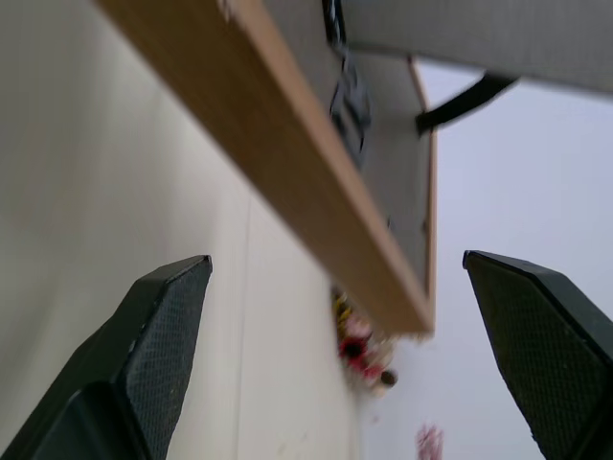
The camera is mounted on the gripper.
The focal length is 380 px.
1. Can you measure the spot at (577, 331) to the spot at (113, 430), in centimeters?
7.9
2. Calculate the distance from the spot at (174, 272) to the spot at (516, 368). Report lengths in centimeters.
7.6
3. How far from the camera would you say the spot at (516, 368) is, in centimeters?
7.9
